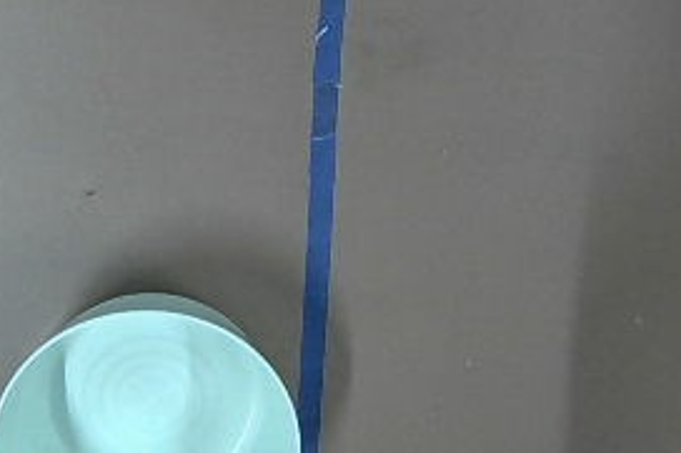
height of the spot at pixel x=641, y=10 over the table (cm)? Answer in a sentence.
The spot at pixel x=641, y=10 is 0.0 cm above the table.
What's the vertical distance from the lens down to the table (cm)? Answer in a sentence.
The camera is 44.7 cm above the table.
